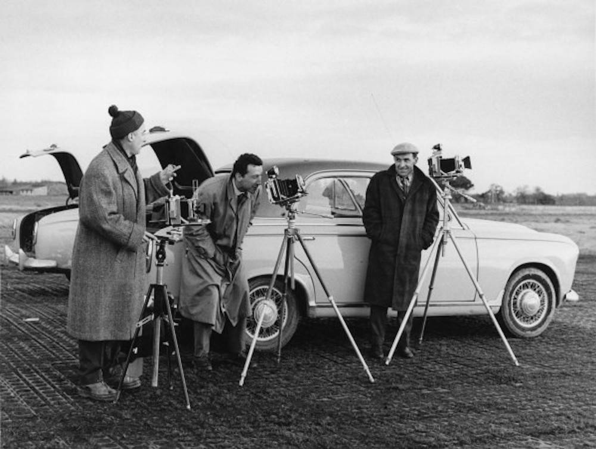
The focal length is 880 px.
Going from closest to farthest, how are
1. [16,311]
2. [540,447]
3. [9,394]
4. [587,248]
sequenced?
[540,447]
[9,394]
[16,311]
[587,248]

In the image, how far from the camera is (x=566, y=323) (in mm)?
10555

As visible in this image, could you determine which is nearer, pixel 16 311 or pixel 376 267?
pixel 376 267

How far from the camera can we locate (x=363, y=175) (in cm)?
884

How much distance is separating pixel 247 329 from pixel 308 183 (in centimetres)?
154

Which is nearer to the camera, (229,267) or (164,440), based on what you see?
(164,440)

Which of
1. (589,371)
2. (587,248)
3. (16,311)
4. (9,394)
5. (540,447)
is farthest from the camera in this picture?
(587,248)

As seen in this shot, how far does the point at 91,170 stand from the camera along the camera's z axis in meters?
6.18

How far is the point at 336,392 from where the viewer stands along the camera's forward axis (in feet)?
22.3

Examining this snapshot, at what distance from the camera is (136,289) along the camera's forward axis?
6438 millimetres

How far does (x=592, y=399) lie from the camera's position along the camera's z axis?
6730 mm

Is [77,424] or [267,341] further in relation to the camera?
[267,341]

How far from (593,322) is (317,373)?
4.65 m

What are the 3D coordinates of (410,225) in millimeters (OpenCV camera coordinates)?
(1053, 8, 8250)

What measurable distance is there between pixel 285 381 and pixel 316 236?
1705 mm

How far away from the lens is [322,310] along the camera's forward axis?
839 centimetres

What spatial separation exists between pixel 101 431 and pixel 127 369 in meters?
0.91

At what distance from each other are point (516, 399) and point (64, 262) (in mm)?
6454

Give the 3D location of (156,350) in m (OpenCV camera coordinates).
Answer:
(-1.01, 0.89, 6.28)

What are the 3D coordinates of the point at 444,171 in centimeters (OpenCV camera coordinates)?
(136, -49, 819)

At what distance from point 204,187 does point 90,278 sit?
163 centimetres

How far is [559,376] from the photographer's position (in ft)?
24.7

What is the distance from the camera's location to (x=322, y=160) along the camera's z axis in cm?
881
